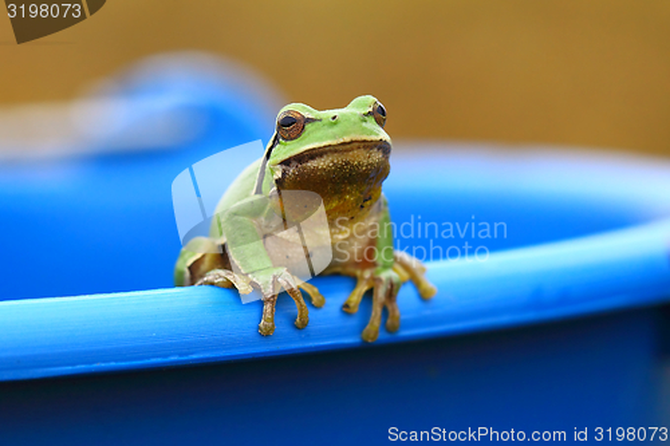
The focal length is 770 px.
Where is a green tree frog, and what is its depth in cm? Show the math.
Pixel: (346, 205)
Edge pixels: (239, 291), (386, 135)
Size in pixels = sqrt((386 - 239)**2 + (291 - 135)**2) = 214 px
Real size ~ 2.7 cm
Distance from the camera = focal length * real size / size in pixels = 770 * 2.7 / 214 = 9.7 cm
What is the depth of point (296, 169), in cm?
9.4
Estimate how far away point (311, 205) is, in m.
0.098
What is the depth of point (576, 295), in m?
0.094
